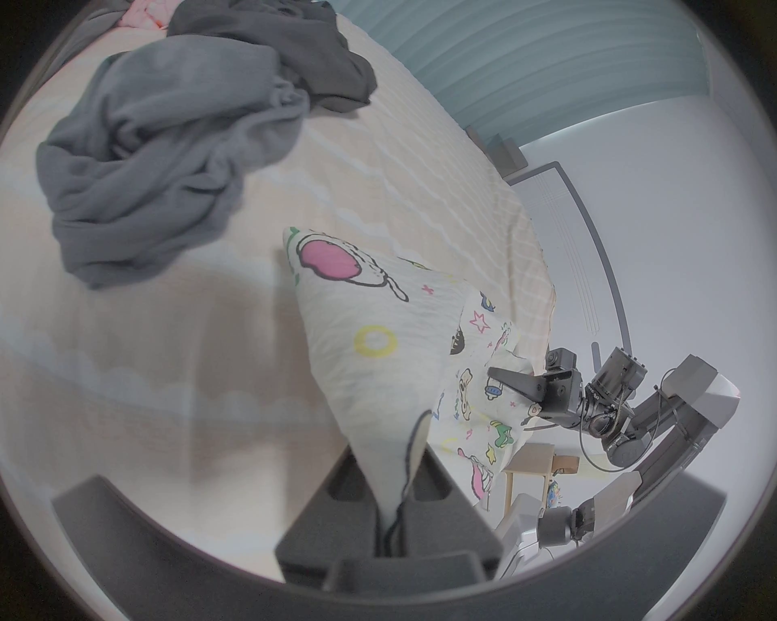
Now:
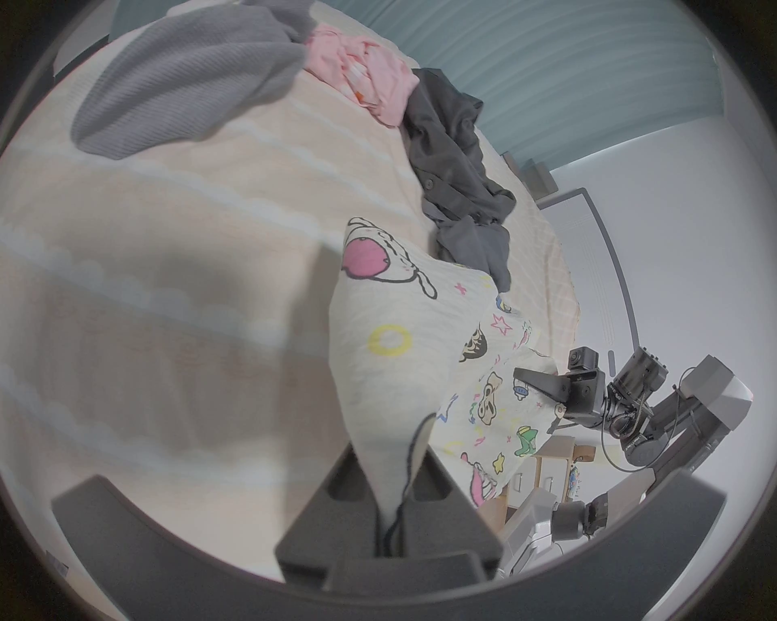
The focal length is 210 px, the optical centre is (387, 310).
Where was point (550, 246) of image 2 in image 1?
[516, 217]
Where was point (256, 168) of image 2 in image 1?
out of view
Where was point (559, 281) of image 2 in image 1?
[528, 258]
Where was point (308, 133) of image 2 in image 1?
out of view
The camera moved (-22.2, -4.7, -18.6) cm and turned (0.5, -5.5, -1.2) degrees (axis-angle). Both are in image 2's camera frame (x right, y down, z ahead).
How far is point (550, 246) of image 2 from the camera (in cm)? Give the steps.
In image 1: (516, 217)
Lens distortion: too large to triangulate
Depth by eye ~ 90.7 cm
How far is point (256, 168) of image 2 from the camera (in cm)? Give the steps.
In image 1: out of view, so can't triangulate
Depth by eye ~ 12.2 cm
